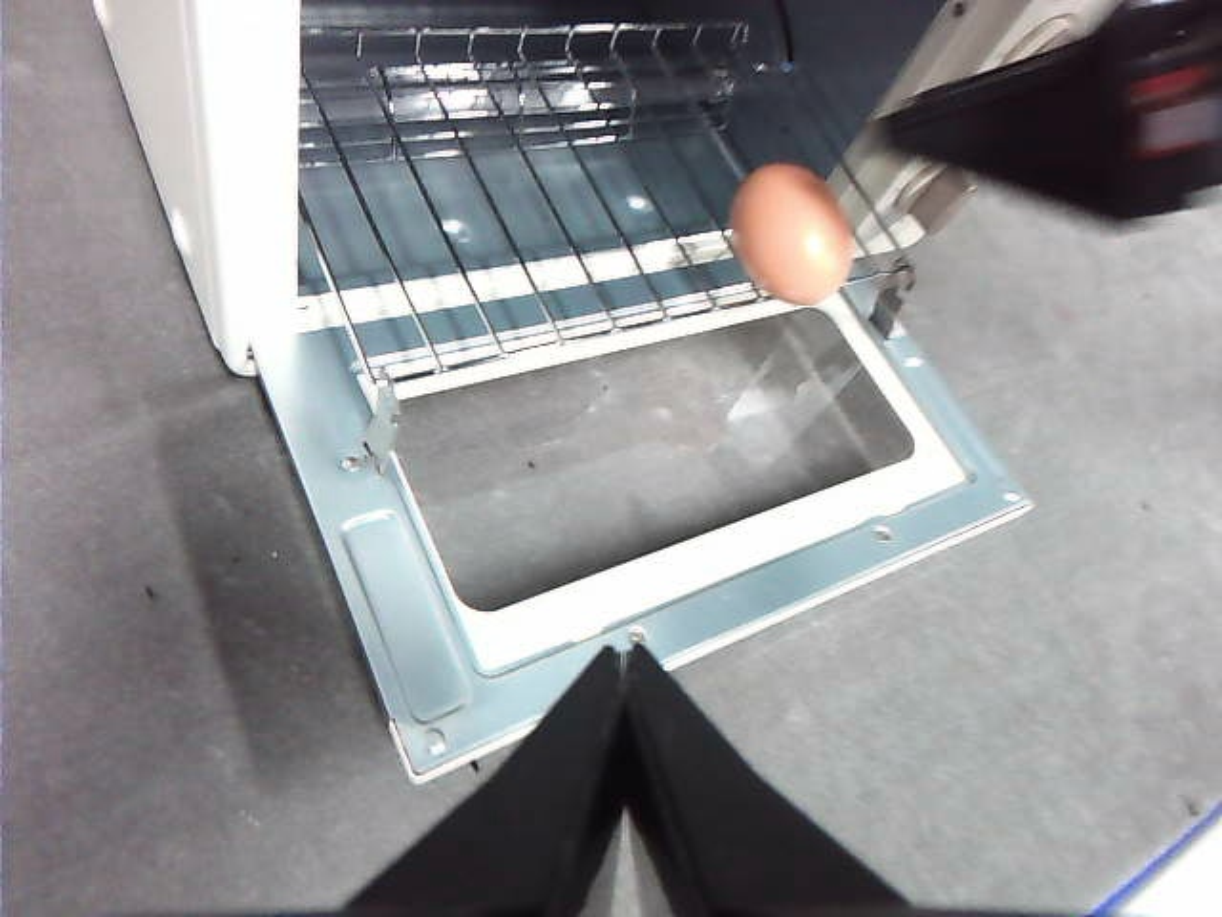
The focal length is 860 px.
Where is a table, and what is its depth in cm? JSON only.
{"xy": [136, 574], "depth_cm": 29.8}
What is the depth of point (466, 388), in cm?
38.0
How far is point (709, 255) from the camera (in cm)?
40.6
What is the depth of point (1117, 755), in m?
0.390
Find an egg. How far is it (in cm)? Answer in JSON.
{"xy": [789, 234], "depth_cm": 31.1}
